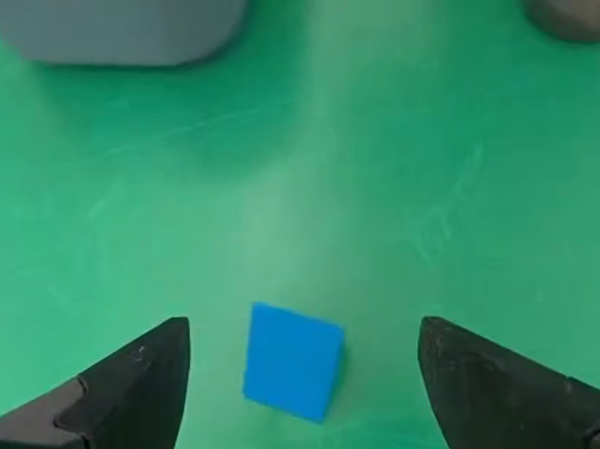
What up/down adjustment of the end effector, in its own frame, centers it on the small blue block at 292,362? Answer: Down by 2.6 cm.
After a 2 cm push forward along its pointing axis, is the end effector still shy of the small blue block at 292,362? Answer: Yes.
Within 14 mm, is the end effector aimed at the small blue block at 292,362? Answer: No.
